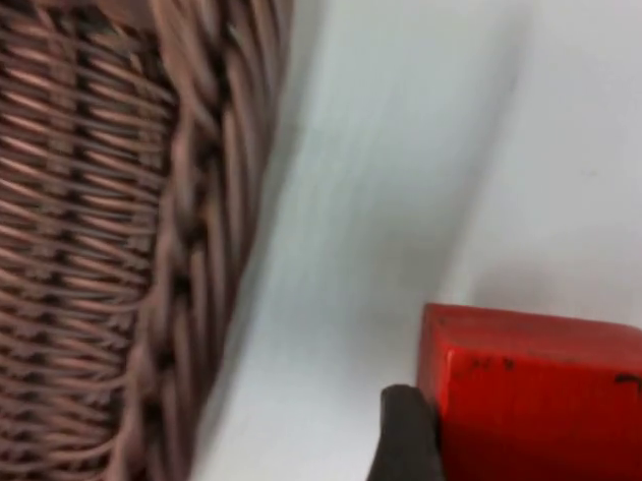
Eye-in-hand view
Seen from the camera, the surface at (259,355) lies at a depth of 17 cm.
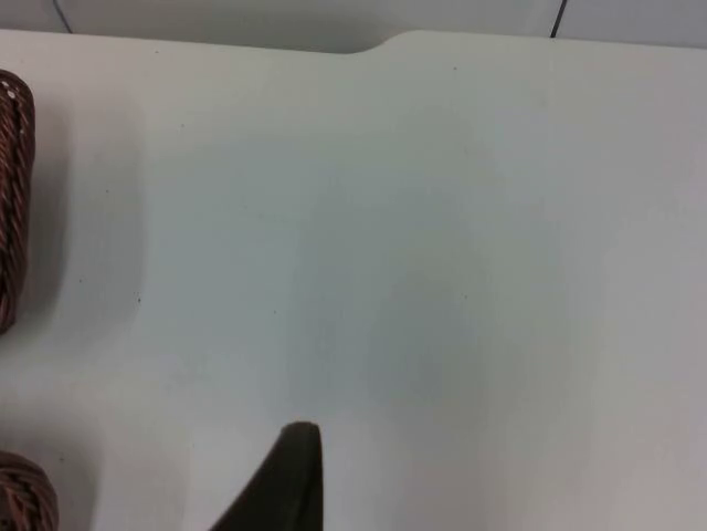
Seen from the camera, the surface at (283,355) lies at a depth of 42 cm.
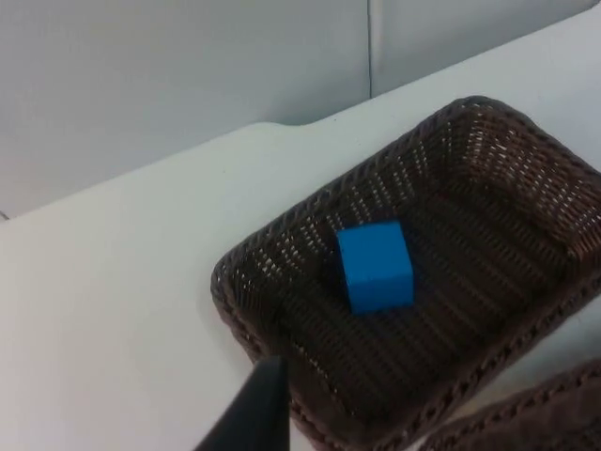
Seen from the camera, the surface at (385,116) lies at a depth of 58 cm.
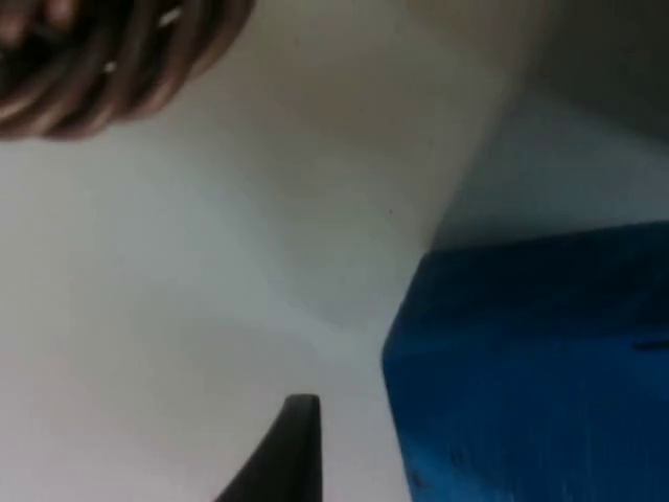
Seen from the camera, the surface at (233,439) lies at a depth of 17 cm.
